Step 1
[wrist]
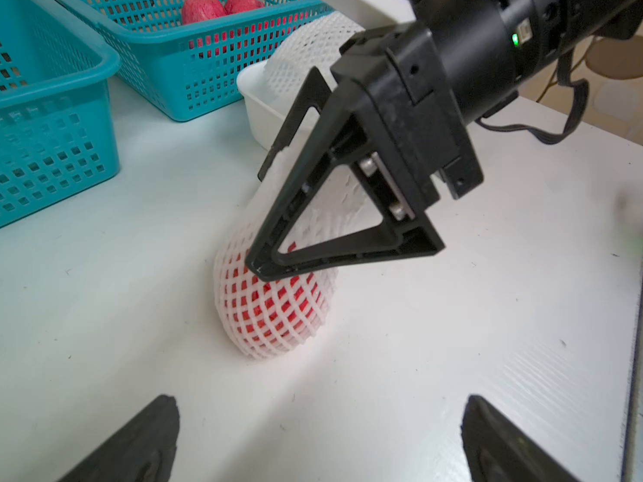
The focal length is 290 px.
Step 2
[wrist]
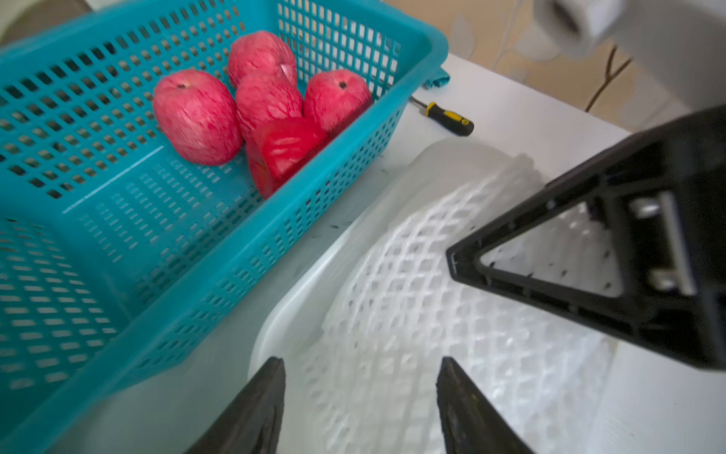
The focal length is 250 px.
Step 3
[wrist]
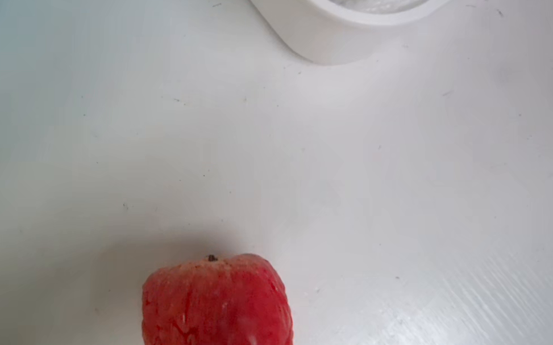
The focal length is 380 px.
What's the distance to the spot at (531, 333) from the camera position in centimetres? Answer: 24.5
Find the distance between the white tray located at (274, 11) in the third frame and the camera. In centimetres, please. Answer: 22.0
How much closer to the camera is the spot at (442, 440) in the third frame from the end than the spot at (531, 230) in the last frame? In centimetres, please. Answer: 6.8
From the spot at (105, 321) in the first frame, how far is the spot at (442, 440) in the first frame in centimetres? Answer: 25.0
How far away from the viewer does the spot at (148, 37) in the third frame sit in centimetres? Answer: 22.5
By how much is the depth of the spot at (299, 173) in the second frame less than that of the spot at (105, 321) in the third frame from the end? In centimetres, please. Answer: 7.2
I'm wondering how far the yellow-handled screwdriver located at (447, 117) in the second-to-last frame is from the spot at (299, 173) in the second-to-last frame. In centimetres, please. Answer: 23.5
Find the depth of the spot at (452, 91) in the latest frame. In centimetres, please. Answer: 26.6
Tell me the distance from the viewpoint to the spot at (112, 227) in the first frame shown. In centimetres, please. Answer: 26.4
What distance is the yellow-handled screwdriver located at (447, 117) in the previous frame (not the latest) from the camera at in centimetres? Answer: 30.5
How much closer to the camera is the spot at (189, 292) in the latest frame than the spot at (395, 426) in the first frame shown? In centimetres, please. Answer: 4.3
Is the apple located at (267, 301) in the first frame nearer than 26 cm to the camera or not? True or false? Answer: True
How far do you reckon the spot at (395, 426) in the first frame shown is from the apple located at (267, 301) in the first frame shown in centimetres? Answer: 11.6
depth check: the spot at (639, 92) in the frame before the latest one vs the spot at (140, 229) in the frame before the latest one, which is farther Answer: spot at (639, 92) in the frame before the latest one
